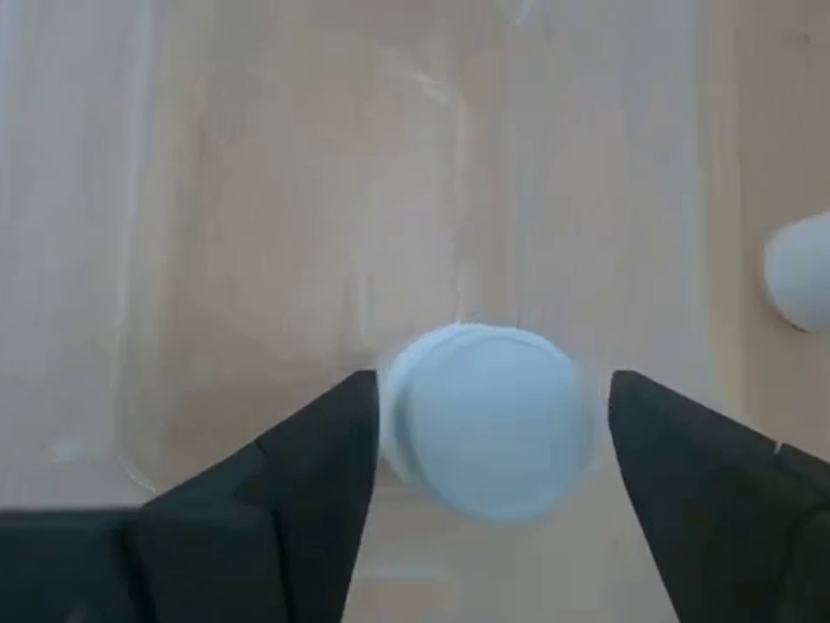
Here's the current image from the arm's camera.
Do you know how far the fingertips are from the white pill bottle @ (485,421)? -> Roughly 0.8 cm.
